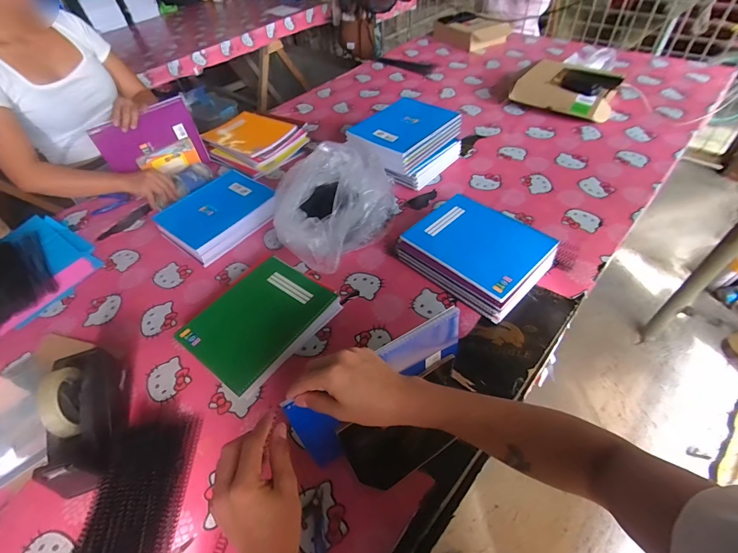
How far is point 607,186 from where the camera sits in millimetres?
970

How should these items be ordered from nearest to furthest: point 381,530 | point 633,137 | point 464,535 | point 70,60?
point 381,530 < point 70,60 < point 633,137 < point 464,535

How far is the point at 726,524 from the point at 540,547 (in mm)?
1297

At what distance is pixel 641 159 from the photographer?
41.00 inches

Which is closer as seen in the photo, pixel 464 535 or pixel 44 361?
pixel 44 361

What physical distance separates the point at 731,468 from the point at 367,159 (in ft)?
5.22

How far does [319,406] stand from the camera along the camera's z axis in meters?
0.40

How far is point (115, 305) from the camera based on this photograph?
81.8cm

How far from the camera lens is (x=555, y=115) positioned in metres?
1.20

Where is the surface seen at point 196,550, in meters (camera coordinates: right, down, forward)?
(-0.242, 0.385, 0.509)

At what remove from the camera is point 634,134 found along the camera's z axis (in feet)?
3.65

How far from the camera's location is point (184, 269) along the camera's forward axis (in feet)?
2.85

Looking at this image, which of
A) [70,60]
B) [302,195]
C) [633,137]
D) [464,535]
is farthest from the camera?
[464,535]

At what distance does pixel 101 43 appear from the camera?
42.69 inches

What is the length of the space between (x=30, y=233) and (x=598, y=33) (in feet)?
7.62

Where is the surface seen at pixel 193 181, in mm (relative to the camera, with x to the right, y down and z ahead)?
(-498, -270, 1027)

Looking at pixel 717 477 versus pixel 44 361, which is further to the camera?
pixel 717 477

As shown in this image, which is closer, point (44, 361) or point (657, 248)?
point (44, 361)

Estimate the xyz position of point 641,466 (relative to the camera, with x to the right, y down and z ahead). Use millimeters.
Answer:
(252, 176, 335)

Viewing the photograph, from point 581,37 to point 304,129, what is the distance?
144.6cm

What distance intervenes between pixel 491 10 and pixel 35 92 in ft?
6.48

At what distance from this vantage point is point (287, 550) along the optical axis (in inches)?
13.22

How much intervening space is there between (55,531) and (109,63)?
4.006ft
